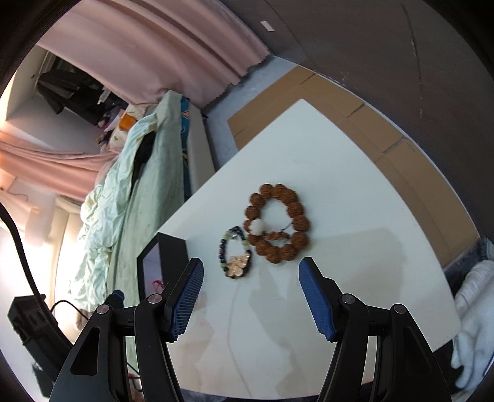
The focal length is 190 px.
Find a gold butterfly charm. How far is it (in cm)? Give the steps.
Location: (237, 264)
Edges: (232, 277), (240, 255)
Size in pixels = sqrt((240 - 232)^2 + (277 - 255)^2) = 23 px
True size ≈ 3.1 cm
Distance = focal length * true size / size in pixels = 190 * 3.1 / 23 = 25.6 cm
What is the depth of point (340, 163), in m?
0.190
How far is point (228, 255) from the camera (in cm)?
25.8
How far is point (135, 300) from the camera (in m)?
0.420
